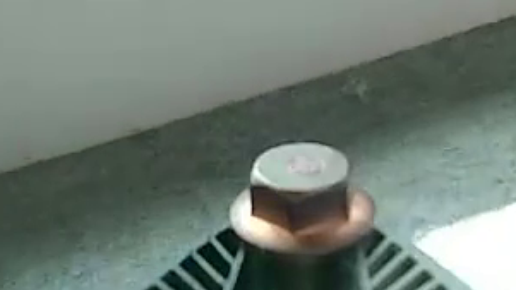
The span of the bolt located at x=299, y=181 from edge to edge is 0.5 inches.
